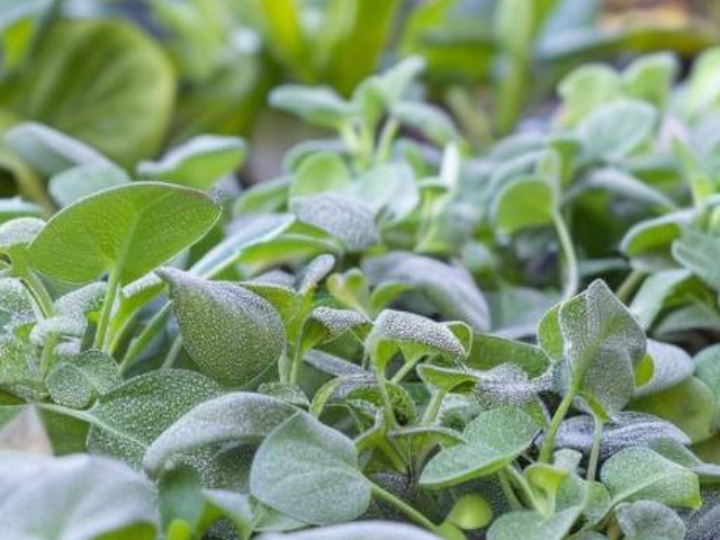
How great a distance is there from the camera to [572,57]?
1.61 m

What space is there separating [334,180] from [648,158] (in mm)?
246

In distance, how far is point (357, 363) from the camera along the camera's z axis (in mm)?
973

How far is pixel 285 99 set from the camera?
4.05 ft

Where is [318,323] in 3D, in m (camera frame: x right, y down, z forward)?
(-0.02, 0.03, 0.91)

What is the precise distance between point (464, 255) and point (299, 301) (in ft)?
0.91

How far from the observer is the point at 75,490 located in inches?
26.9

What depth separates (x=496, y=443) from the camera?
82cm

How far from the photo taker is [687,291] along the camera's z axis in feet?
3.61

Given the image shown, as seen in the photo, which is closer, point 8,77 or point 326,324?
point 326,324

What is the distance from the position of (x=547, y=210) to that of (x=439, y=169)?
0.69 ft

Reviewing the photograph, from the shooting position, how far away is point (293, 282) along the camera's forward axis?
3.69 feet

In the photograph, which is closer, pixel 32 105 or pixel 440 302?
pixel 440 302

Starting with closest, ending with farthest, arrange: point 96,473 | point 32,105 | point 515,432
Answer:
1. point 96,473
2. point 515,432
3. point 32,105

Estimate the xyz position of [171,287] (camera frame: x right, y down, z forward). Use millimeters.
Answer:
(-95, 9, 828)

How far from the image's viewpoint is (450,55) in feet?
5.33

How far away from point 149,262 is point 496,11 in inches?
35.8

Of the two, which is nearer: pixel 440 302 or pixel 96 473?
pixel 96 473

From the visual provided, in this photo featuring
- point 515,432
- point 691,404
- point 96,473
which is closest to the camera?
point 96,473

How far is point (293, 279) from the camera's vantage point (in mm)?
1154

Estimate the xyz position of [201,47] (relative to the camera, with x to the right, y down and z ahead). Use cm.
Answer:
(-16, -22, 163)

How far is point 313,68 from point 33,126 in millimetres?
455
